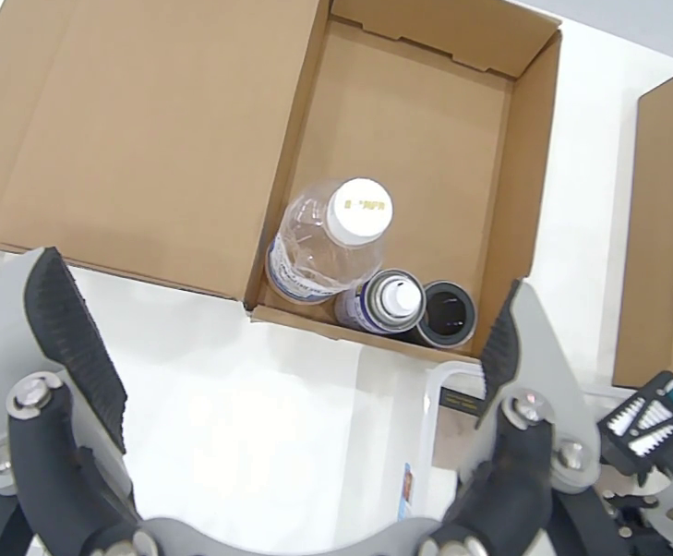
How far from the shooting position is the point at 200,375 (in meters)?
0.36

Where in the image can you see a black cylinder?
(447, 320)

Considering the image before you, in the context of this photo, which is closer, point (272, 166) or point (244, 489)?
point (272, 166)

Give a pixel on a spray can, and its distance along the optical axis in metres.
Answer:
[387,302], 0.302 metres

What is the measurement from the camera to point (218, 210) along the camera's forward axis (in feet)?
1.05

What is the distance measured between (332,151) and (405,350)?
0.641 ft

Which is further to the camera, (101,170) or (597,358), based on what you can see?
(597,358)

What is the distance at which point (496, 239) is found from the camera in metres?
0.42

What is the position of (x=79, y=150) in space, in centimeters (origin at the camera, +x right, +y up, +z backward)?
(-20.1, 10.0, -32.8)

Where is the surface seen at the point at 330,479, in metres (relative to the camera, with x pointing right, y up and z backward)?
(-0.005, -0.171, -0.376)

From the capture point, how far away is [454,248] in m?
0.42

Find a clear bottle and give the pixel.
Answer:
[327,247]

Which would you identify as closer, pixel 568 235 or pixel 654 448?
pixel 654 448

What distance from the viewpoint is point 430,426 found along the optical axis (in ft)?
0.99

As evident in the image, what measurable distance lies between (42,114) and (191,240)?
169 millimetres

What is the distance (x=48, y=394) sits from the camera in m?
0.08

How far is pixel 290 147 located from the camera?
357 mm

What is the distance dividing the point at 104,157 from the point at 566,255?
43.4 centimetres

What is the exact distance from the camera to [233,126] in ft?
1.09

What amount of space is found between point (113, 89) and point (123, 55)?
1.23 inches
